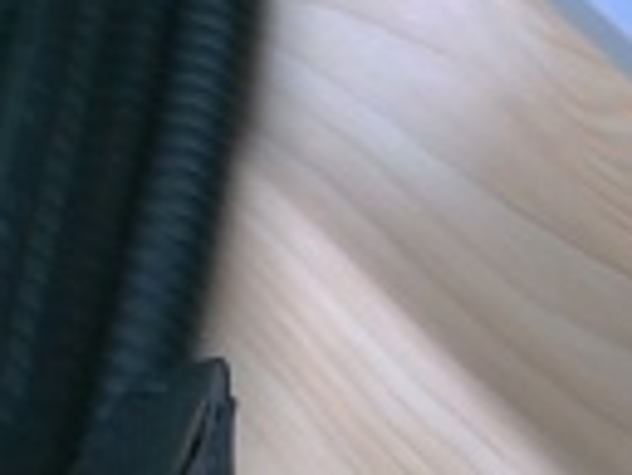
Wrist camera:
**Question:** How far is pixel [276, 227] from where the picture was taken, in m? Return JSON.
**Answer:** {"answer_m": 0.252}

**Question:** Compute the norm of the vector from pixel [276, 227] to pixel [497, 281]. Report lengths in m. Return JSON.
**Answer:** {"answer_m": 0.053}

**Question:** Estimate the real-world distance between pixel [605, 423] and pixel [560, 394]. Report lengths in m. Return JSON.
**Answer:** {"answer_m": 0.011}

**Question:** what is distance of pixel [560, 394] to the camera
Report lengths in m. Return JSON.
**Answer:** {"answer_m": 0.231}

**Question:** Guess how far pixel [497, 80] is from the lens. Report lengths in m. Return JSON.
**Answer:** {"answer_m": 0.263}

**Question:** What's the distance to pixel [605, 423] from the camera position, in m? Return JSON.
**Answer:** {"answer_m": 0.228}

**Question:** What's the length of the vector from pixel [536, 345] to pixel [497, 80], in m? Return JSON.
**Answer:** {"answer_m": 0.068}

